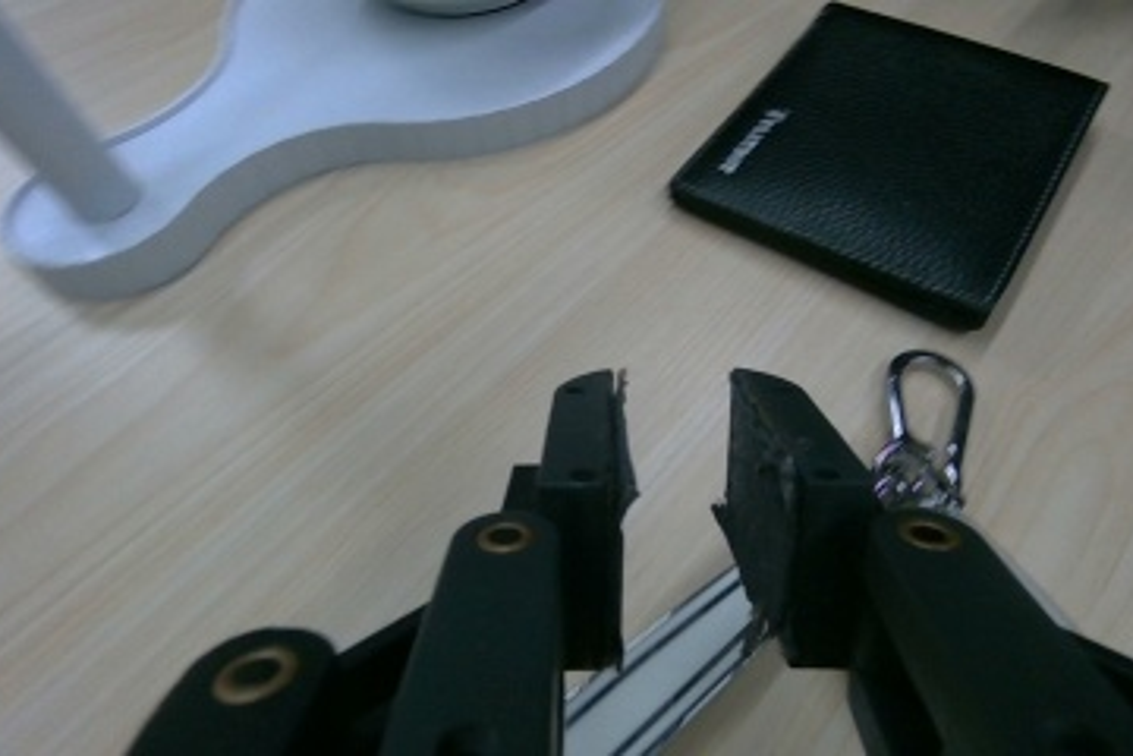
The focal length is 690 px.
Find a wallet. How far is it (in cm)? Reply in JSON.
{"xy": [898, 149], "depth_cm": 21.5}
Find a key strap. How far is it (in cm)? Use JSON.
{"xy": [662, 675], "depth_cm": 14.7}
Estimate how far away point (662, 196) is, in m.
0.234
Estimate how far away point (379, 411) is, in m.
0.204
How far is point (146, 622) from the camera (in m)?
0.179
